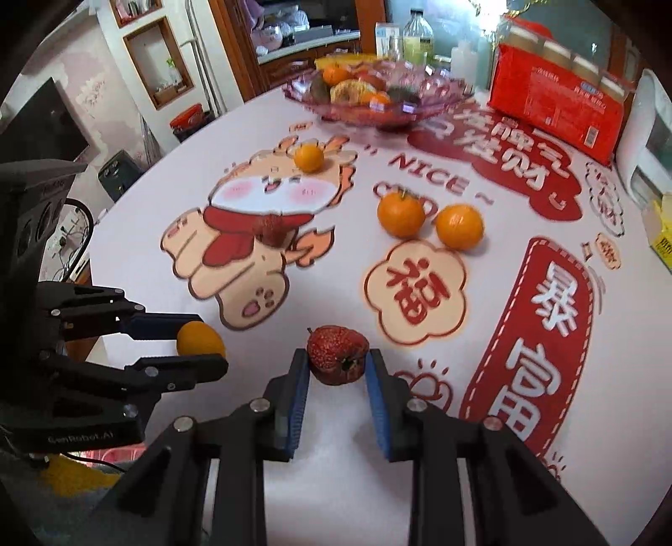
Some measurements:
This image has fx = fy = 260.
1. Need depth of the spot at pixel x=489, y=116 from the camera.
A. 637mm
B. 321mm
B. 321mm
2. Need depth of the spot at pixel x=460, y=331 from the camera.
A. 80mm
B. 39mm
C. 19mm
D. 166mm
D. 166mm
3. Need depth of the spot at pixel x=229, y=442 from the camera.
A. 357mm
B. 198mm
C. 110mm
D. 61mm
D. 61mm
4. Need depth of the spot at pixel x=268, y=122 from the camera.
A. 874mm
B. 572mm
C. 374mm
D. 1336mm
C. 374mm
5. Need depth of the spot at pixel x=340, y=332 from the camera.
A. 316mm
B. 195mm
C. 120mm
C. 120mm
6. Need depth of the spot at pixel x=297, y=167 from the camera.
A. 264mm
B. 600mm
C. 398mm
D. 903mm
A. 264mm
